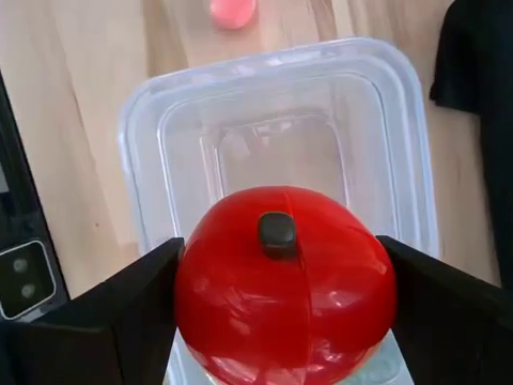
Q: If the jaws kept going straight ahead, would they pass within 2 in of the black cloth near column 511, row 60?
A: nope
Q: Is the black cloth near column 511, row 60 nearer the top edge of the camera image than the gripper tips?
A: Yep.
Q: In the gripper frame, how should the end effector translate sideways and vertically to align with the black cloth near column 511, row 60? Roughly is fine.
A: 5 in right; 2 in up.
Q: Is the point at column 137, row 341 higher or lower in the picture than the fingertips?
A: Lower.
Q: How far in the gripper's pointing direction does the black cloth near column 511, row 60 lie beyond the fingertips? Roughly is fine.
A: 3 in forward.
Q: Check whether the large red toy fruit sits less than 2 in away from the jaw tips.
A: yep
